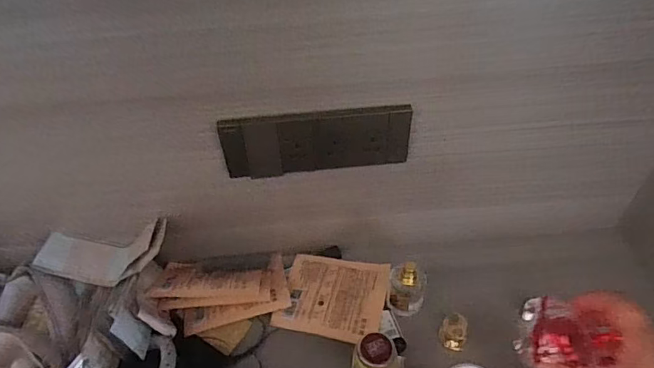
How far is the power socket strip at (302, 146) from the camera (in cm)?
49.3
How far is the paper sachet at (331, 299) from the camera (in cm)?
57.4
